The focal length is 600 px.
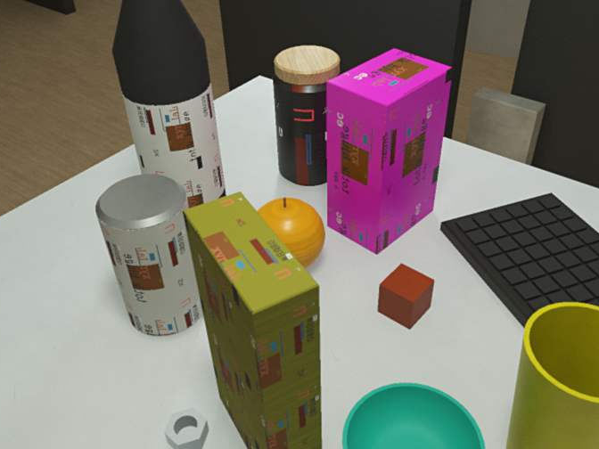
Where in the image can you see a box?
[258, 324]

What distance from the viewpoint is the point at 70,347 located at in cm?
48.9

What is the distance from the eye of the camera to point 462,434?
1.307ft

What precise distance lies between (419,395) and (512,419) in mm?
65

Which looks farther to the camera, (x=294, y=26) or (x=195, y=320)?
(x=294, y=26)

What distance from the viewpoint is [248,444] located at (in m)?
0.404

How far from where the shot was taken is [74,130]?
2252 millimetres

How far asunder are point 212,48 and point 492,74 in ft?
4.204

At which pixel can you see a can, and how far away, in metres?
(151, 252), 0.433 metres

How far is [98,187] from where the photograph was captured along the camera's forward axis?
26.16 inches

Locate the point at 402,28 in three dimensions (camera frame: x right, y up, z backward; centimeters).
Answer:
(26.3, 50.1, -151.2)

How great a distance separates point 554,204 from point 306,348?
0.384m

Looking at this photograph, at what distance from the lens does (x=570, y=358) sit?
376 millimetres

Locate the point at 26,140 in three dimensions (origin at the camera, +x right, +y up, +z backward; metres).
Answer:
(-1.000, 0.308, -2.207)

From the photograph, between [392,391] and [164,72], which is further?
[164,72]

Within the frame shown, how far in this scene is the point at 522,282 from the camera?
508 mm

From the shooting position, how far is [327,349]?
18.81 inches

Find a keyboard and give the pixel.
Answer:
(591, 269)

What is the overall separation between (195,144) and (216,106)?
296mm

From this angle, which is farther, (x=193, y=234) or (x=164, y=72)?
(x=164, y=72)
